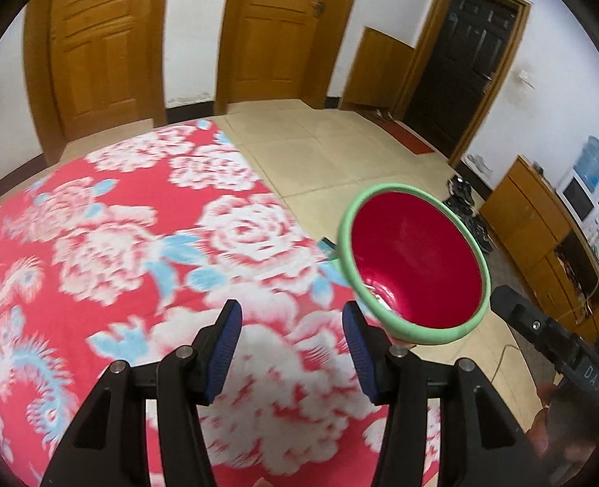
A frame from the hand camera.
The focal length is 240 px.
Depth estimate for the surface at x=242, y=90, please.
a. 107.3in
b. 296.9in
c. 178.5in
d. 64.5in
d. 64.5in

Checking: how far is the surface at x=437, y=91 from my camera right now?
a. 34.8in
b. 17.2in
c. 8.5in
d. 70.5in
d. 70.5in

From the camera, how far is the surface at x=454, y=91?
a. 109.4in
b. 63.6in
b. 63.6in

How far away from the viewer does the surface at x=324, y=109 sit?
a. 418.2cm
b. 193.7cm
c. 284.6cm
b. 193.7cm

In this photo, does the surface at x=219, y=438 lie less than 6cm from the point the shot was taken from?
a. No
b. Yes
a. No

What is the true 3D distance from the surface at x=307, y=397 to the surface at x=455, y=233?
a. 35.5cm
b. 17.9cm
a. 35.5cm

